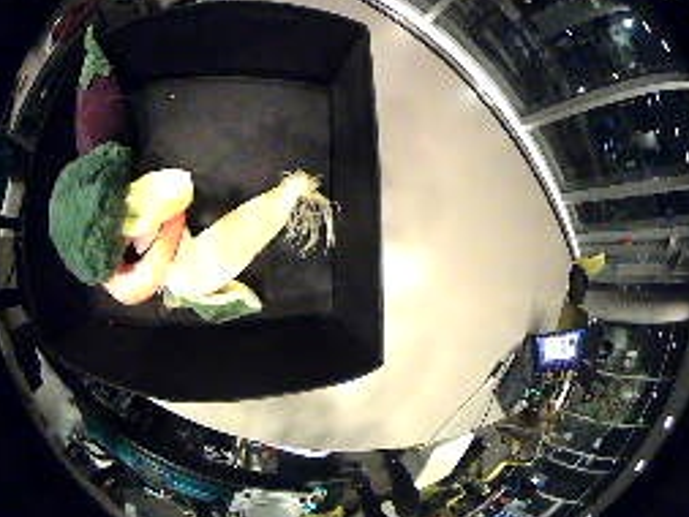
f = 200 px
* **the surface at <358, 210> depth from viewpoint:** 19.8 centimeters
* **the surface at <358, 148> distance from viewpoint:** 18.7 centimeters
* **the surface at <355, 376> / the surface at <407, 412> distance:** 34.4 centimeters
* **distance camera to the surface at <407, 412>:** 37.8 centimeters
